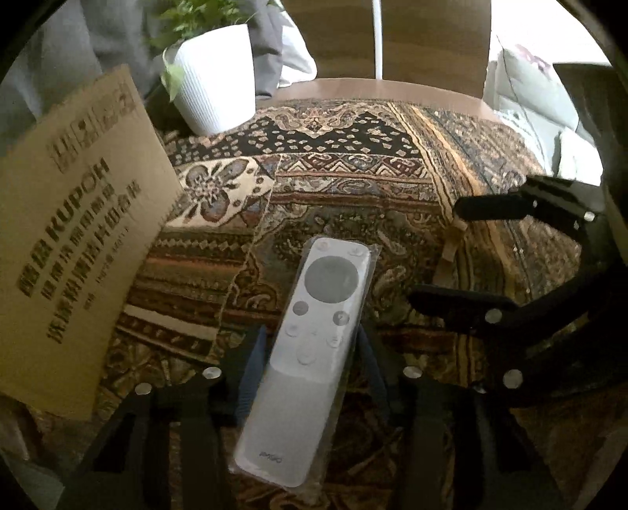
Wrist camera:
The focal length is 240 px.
The picture puts the spot at (302, 125) at a depth of 26.6 centimetres.
The distance from the spot at (246, 89) to the spot at (429, 111) is 27.2 centimetres.
As far as I can tell, the spot at (133, 290) is 15.7 centimetres from the camera.
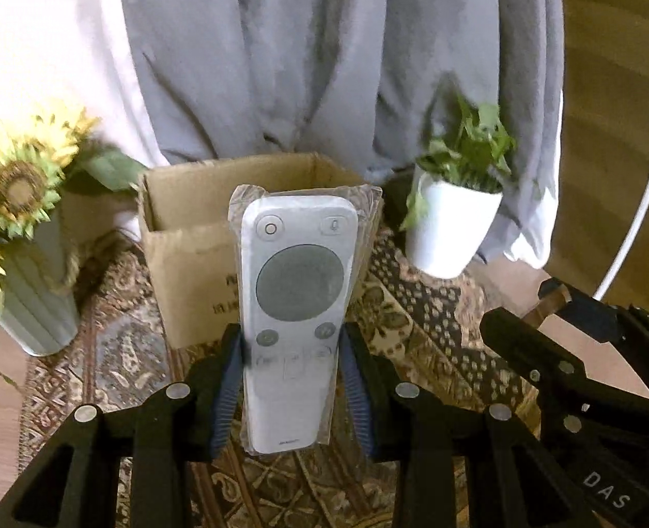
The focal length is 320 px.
The picture puts the spot at (433, 41) at a depth of 35.8 centimetres.
The distance from the spot at (230, 245) to the spot at (433, 41) is 40.3 centimetres.
As far as I can tell, the spot at (230, 245) is 26.0 centimetres from the camera.
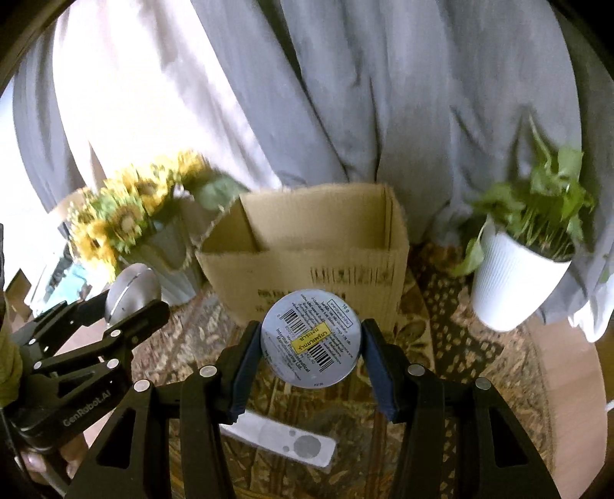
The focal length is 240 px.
The picture puts the spot at (447, 136) at a depth of 23.5 centimetres.
The distance from the spot at (447, 136) to the spot at (350, 65) is 15.4 centimetres.
As far as I can tell, the spot at (199, 303) is 40.1 centimetres from the camera.
